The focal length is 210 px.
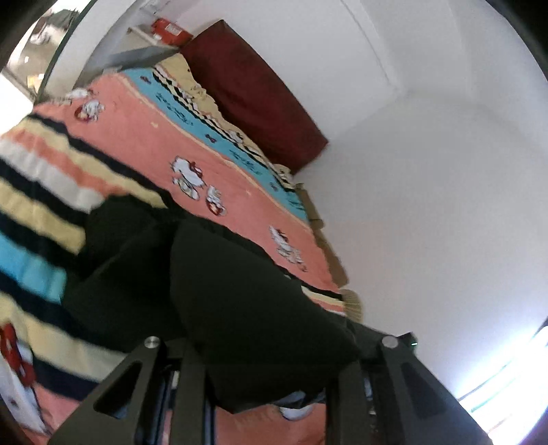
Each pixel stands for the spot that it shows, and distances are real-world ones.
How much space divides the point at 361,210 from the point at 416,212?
392 mm

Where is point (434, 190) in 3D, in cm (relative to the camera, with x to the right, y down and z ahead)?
(103.2, -25.9, 102.3)

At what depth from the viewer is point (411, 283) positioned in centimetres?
91.8

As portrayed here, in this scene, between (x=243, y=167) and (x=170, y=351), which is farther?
(x=243, y=167)

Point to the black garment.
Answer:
(240, 291)

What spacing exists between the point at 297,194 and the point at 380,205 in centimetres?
72.0

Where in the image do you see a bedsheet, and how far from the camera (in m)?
(144, 137), 0.519 m

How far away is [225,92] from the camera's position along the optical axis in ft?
4.08

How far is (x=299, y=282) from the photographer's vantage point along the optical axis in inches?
35.34

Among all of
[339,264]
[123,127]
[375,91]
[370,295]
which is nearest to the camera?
[123,127]

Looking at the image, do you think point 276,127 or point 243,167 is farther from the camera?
point 276,127

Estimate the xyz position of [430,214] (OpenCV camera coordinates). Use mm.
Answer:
(946, -96, 989)

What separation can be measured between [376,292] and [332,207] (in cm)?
72.1

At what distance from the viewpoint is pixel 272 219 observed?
108.3 cm

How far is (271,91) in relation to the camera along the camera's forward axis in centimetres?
134.2

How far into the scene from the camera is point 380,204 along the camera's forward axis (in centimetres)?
125.6

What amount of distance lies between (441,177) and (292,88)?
1.32 m

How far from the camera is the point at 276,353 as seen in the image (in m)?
0.06

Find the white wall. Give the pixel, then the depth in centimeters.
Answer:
(428, 171), 109.2 centimeters

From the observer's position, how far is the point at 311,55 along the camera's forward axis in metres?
1.24

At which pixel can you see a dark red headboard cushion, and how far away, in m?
(253,89), 1.290 m
